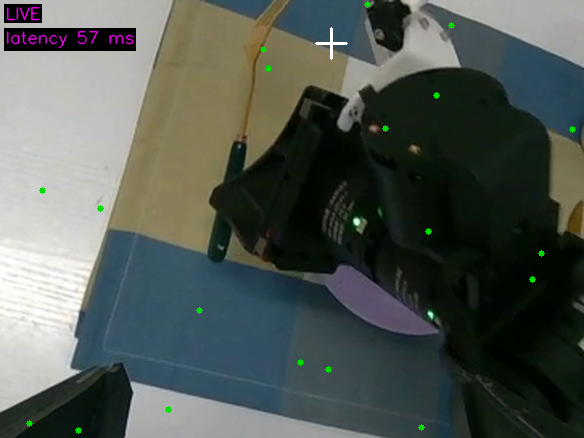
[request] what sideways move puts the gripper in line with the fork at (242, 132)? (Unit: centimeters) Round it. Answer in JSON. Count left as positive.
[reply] {"left_cm": 5}
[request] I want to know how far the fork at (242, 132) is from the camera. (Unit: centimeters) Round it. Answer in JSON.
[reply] {"estimate_cm": 51}
